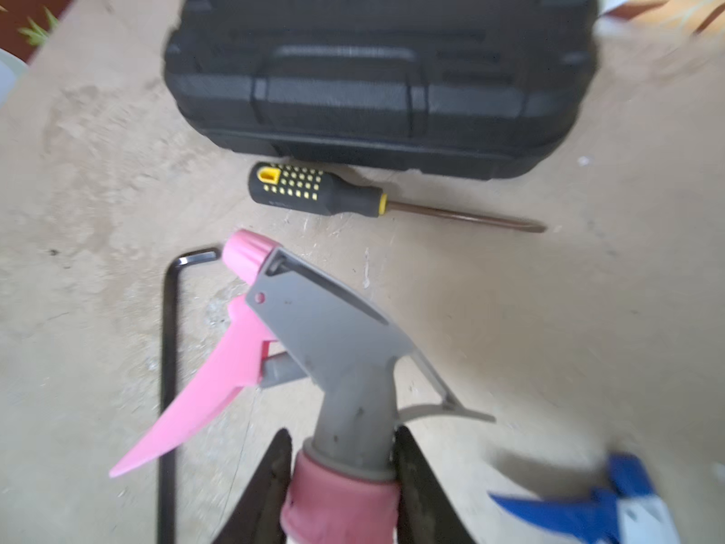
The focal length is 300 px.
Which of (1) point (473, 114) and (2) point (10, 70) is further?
(2) point (10, 70)

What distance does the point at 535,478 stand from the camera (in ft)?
0.544

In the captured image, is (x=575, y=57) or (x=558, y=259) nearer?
(x=575, y=57)

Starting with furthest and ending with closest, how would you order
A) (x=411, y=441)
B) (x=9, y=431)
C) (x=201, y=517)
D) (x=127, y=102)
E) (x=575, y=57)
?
(x=127, y=102) → (x=9, y=431) → (x=201, y=517) → (x=575, y=57) → (x=411, y=441)

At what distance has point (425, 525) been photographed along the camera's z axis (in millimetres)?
63

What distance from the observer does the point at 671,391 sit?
171mm

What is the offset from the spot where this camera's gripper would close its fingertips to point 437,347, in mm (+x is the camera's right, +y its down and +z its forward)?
(51, -8, 92)

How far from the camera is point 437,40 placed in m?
0.159

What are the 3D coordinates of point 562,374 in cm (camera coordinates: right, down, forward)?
(10.9, 5.3, 17.8)

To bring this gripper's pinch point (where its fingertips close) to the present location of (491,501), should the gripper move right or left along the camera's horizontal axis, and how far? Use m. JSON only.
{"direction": "right", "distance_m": 0.073}

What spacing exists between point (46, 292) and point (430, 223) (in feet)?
0.991

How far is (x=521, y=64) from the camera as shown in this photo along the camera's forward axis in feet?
0.497

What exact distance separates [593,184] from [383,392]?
20.1 cm

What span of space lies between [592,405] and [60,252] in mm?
385

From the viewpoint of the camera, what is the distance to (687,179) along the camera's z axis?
0.656ft

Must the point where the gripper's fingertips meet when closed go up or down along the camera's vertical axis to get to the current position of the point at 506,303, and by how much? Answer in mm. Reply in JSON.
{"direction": "up", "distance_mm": 33}

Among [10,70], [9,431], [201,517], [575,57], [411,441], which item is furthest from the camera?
[10,70]

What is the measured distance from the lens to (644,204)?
7.81 inches

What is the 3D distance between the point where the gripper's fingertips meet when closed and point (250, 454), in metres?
0.118

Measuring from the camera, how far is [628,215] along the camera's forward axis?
0.648ft

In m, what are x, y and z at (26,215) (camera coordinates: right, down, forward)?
(-0.299, -0.047, 0.247)

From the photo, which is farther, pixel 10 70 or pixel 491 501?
pixel 10 70

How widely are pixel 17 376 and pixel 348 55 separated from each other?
314 mm

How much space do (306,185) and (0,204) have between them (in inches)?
11.88

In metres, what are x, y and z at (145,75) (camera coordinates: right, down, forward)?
(-0.208, -0.174, 0.274)

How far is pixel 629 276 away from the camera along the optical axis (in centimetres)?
18.8

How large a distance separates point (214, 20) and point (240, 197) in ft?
0.338
